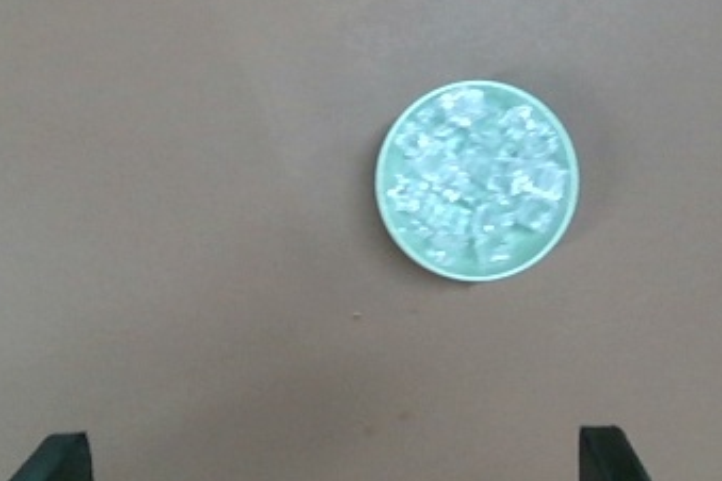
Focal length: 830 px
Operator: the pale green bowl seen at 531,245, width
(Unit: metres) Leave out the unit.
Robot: 0.136
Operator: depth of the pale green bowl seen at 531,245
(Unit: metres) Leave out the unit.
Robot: 0.560
